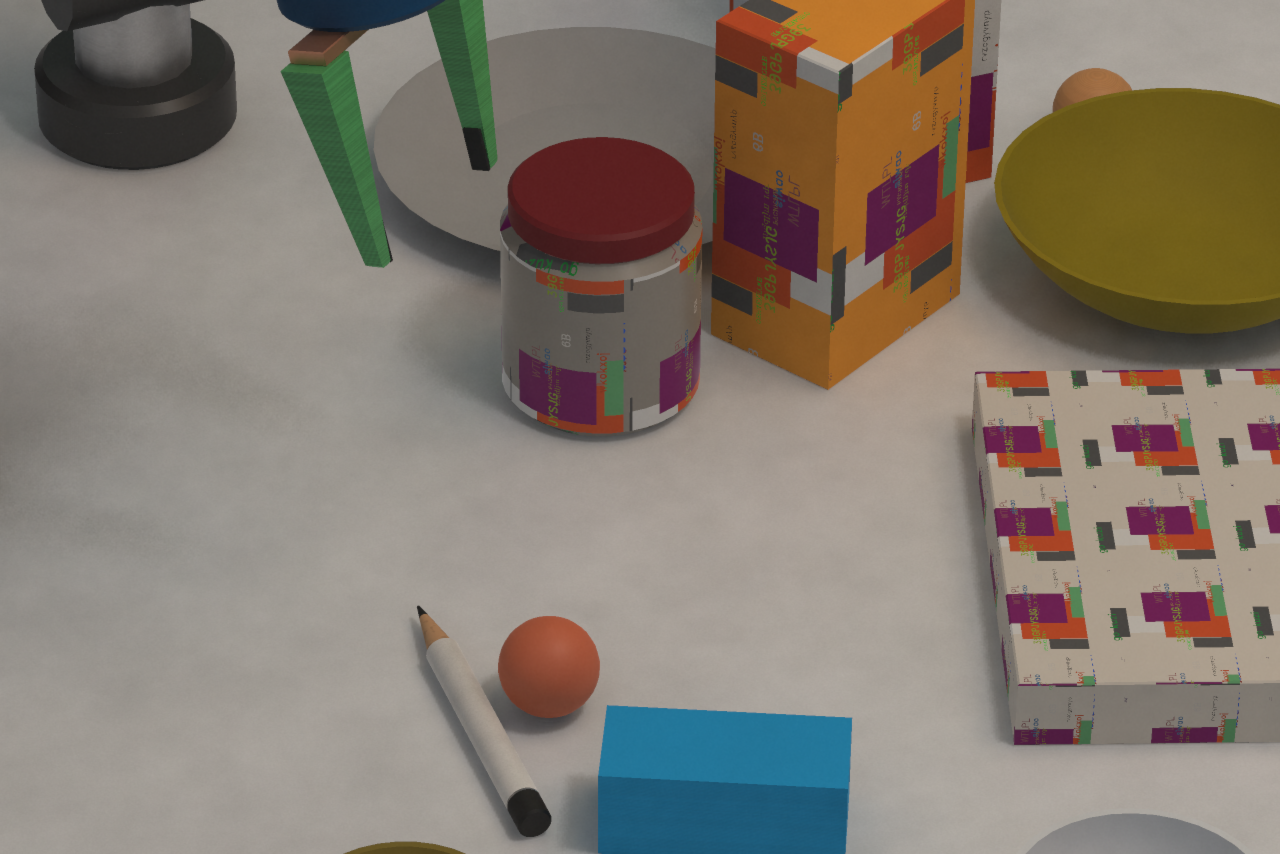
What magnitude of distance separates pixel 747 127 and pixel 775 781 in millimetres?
349

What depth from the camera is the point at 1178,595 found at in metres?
1.993

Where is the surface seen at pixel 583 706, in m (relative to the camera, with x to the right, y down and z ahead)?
(-0.023, 0.112, 1.984)

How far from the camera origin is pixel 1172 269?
2.230 metres

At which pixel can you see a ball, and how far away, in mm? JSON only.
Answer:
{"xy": [549, 666], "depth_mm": 1951}

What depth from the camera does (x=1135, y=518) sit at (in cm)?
203.4

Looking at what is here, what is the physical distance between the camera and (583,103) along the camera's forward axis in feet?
7.680

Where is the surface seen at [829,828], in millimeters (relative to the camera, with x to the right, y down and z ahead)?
(73, 154, 1895)

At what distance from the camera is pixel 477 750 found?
6.396 feet

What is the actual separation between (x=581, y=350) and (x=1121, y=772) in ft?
1.017

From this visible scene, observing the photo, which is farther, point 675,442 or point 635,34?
point 635,34

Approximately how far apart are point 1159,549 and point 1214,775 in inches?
4.36

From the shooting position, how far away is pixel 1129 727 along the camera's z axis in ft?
6.432

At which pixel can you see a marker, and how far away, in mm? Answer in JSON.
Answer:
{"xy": [484, 730], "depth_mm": 1950}

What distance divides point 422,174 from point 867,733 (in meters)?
0.430

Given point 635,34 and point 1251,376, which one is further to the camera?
point 635,34

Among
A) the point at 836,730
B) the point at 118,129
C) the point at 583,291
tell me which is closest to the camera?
the point at 836,730

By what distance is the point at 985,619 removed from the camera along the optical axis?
6.662ft

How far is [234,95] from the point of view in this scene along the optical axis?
2320mm
